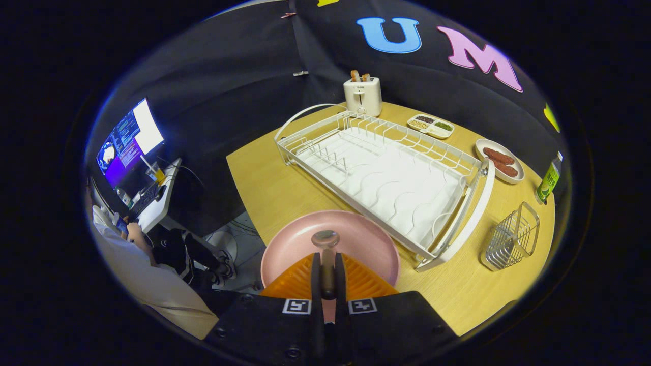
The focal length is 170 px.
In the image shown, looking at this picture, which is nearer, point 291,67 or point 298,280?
point 298,280

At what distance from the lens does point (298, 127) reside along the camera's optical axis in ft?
1.82

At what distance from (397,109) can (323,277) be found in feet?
2.42

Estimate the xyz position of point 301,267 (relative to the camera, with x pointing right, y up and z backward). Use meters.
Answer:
(-0.021, -0.067, -0.112)

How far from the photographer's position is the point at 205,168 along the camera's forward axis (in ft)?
2.69

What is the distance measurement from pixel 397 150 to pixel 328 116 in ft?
1.16

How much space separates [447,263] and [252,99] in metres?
1.11

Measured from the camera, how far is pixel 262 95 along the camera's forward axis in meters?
0.77

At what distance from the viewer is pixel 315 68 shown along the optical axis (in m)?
0.76

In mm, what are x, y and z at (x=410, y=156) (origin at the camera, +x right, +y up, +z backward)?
(185, 88, -345)

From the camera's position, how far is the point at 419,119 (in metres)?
0.47

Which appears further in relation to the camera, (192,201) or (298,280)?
(192,201)

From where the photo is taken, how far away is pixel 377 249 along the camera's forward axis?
0.21 m

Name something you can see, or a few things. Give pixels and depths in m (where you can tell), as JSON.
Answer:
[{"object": "wire basket", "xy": [511, 236]}, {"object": "green bottle", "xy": [549, 179]}, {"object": "wooden table", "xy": [274, 188], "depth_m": 0.353}, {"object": "white toaster", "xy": [362, 95], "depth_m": 0.458}, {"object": "white dish rack", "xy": [386, 173], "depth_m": 0.321}, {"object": "metal spoon", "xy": [325, 239]}]

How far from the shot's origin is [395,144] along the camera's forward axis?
14.71 inches

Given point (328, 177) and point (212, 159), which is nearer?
point (328, 177)

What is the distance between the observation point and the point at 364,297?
0.07 m

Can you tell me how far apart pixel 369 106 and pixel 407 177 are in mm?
349
